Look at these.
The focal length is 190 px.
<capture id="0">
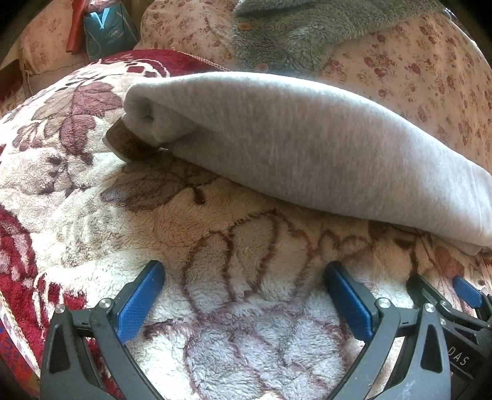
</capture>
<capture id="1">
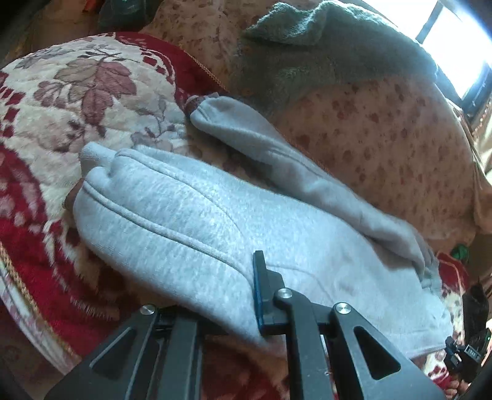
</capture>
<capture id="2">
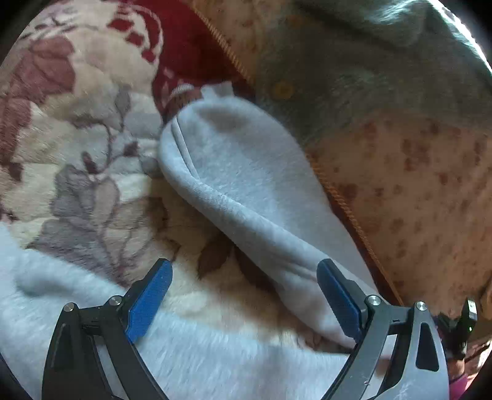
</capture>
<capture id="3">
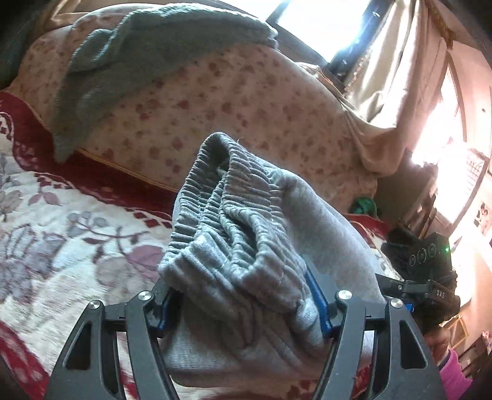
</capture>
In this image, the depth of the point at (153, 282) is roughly 21.1 cm.
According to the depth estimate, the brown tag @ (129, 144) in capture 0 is 15.1 cm from the camera.
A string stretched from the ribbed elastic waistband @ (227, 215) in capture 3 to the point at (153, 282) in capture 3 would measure 18.1 cm.
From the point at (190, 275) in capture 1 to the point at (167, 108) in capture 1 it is 32.2 cm.
